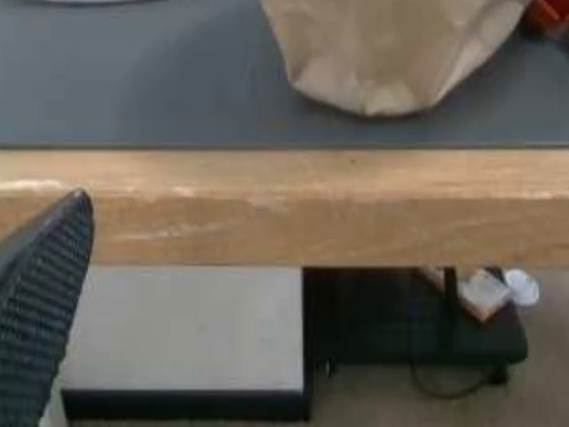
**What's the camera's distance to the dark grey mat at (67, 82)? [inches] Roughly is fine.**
10 in

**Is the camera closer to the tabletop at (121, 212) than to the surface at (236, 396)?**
yes

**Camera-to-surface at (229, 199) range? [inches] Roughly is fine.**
8 in

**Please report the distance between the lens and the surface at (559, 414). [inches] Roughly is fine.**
45 in

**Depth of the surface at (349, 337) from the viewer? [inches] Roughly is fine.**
48 in

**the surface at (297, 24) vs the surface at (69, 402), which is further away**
the surface at (69, 402)

